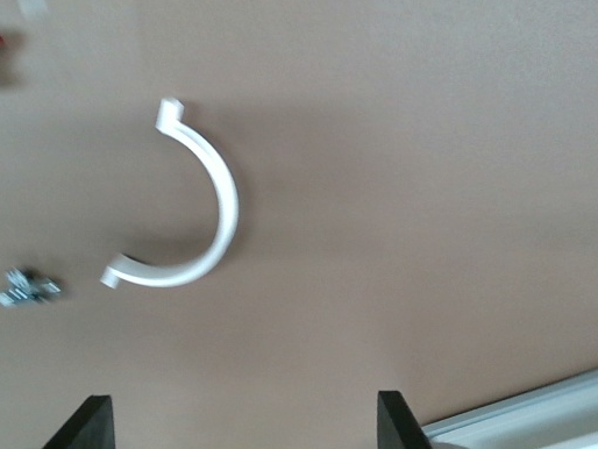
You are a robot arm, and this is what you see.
Prompt: Range to the point at [441, 410] in centimeters? Number only.
Response: 47.2

Prompt: How far away does the point at [14, 33] sit from the point where this was shot in centimeters? Number only.
Response: 37.7

Prompt: Guess how far the point at [119, 134] is from the lens. Give it in centimeters. Number only.
Response: 40.1

Prompt: Quick one: depth of the point at [397, 120] in centimeters? Number only.
Response: 37.6

Prompt: Need depth of the point at [213, 208] from the camera. Give it in centimeters. Number only.
Response: 41.8

Prompt: what depth is the point at [569, 134] at
Give it in centimeters. Number only.
Response: 36.8

